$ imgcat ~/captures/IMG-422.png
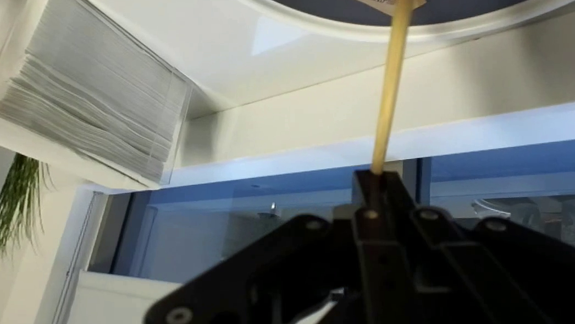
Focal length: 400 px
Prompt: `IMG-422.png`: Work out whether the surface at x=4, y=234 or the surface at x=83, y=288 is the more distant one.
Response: The surface at x=83, y=288

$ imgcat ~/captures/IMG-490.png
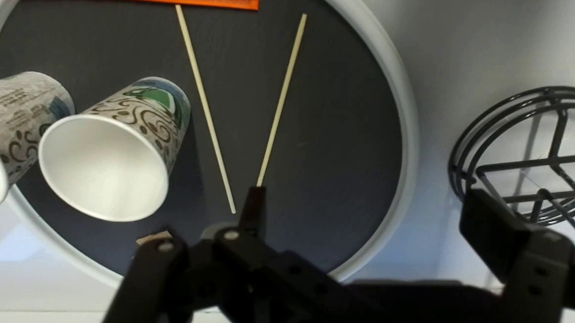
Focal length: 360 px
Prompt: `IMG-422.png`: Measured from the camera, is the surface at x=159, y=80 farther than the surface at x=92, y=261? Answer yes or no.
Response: No

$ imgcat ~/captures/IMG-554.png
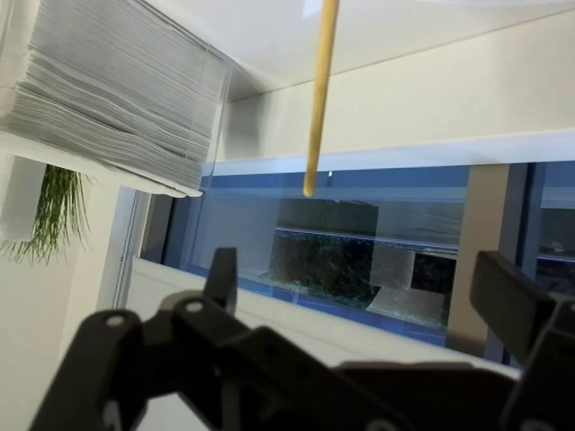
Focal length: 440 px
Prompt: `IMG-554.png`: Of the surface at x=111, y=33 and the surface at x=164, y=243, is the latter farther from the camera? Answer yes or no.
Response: Yes

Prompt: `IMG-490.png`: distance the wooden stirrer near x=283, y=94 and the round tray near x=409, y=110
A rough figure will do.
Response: Approximately 0.12 m

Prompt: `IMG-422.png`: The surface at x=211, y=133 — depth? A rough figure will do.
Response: Approximately 0.77 m

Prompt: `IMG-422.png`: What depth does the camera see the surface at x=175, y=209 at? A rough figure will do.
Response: Approximately 1.28 m

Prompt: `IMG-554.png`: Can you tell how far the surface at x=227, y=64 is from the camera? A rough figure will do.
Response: Approximately 0.58 m

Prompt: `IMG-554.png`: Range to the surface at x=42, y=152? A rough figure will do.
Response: Approximately 0.43 m

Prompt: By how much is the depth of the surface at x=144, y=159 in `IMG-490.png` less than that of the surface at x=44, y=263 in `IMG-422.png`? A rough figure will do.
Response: 0.83 m

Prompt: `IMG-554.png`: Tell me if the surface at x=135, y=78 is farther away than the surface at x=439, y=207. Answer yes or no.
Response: No

